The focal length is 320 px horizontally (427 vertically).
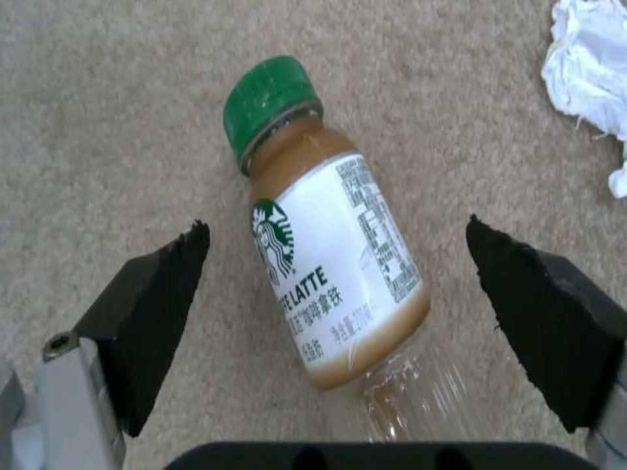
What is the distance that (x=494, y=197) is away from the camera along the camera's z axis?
179 millimetres

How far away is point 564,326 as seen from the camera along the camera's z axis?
0.267 feet

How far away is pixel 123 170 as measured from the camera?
150mm

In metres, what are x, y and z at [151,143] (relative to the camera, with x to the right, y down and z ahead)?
(-0.079, -0.033, 0.154)

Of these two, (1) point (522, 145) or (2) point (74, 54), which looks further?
(1) point (522, 145)

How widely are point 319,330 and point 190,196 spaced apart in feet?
0.278

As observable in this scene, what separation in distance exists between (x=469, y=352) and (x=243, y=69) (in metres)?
0.160

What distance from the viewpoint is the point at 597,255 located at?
183 mm

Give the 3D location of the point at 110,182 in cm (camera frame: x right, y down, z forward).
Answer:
(-9.5, -1.9, 14.8)

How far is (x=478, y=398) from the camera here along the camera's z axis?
0.158 m

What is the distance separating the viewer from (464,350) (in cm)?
16.1

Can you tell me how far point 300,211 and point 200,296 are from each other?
0.219ft

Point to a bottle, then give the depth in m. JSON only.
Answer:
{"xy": [332, 262], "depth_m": 0.104}

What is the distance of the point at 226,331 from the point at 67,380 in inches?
3.33

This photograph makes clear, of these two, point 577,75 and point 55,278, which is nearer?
point 55,278

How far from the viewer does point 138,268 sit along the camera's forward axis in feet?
0.294

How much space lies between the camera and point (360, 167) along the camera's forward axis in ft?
0.382
